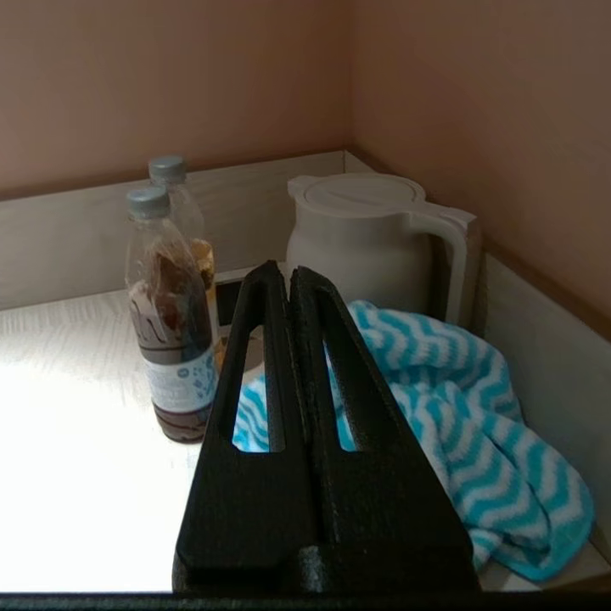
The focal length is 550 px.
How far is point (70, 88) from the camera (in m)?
0.65
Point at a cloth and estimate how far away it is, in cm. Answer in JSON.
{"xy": [515, 489], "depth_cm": 35.4}
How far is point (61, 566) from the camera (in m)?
0.41
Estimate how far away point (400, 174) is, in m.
0.62
